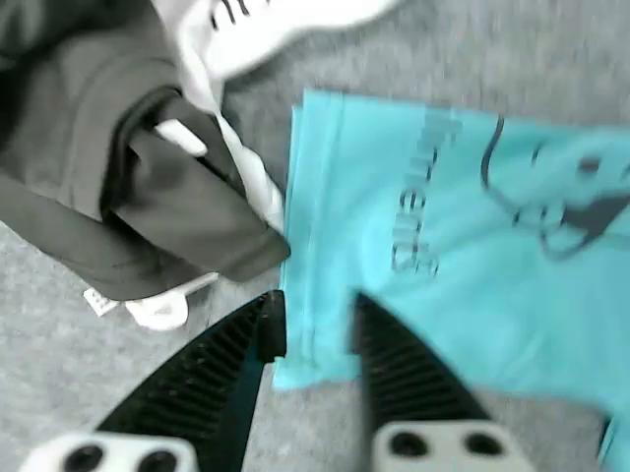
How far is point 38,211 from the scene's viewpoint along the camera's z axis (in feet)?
0.641

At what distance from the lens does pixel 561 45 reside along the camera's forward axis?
0.720ft

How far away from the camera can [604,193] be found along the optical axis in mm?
225

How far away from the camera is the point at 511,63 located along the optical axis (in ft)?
0.730

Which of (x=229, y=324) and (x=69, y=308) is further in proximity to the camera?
(x=69, y=308)

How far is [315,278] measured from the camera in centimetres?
23.6

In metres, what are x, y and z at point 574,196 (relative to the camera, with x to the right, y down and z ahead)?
(0.137, -0.017, 0.226)

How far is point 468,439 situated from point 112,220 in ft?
0.569

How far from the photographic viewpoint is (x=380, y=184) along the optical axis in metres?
0.228

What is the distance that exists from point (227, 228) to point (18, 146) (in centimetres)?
8.7

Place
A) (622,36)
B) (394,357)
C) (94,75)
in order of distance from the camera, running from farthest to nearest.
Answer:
(622,36) > (94,75) > (394,357)

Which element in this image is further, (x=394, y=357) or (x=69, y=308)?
(x=69, y=308)

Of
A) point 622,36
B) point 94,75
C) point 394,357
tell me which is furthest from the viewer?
point 622,36

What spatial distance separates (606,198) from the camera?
0.739ft

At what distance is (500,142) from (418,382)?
0.550ft

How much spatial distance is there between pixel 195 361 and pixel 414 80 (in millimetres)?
183

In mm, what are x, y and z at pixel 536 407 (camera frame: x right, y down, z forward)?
(128, 97, 245)

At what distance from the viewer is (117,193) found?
183 millimetres

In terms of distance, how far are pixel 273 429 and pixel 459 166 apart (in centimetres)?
17.3

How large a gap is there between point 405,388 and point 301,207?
149 millimetres

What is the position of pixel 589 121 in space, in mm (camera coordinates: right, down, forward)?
(141, -54, 222)

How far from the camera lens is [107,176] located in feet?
0.571

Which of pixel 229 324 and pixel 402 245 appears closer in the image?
pixel 229 324
